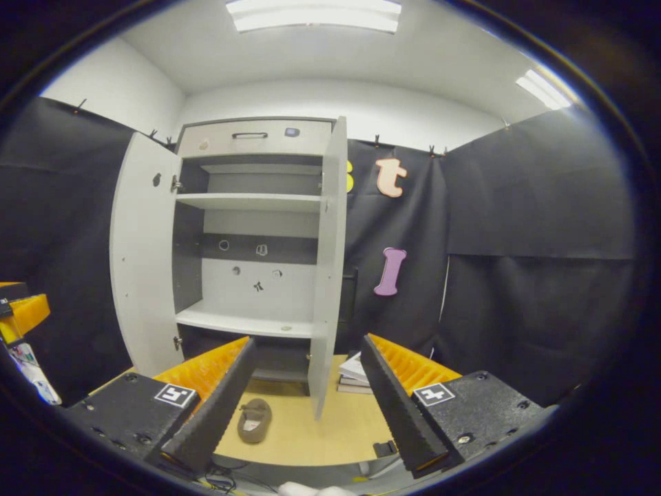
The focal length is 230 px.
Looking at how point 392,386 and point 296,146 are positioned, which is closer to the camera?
point 392,386

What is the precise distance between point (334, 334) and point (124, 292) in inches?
19.27

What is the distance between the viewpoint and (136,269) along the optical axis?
383 mm

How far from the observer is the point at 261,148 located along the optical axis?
1.934ft

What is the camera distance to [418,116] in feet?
4.285

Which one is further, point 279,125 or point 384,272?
point 384,272

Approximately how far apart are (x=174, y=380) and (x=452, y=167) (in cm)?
149.6

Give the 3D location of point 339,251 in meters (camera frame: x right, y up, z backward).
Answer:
(0.016, -0.006, -0.371)

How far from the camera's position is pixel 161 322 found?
0.470 m

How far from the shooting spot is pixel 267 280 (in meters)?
0.884

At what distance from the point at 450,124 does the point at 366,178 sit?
110.9 cm

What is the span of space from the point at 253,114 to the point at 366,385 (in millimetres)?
2026

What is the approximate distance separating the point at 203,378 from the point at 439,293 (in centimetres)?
134.6

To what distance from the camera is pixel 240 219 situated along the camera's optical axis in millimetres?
861

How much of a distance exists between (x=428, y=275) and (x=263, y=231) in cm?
95.0

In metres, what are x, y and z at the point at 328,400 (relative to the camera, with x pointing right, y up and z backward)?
(0.013, -0.632, -0.618)

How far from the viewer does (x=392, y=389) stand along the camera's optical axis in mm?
84

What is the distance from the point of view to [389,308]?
1.179 metres

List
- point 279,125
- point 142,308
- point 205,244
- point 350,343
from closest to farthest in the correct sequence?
point 142,308, point 279,125, point 205,244, point 350,343

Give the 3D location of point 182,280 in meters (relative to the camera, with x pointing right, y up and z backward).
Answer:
(-0.522, -0.132, -0.639)

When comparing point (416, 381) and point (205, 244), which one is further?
point (205, 244)

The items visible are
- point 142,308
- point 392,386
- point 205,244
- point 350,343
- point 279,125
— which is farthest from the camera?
point 350,343

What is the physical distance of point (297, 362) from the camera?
2.324ft
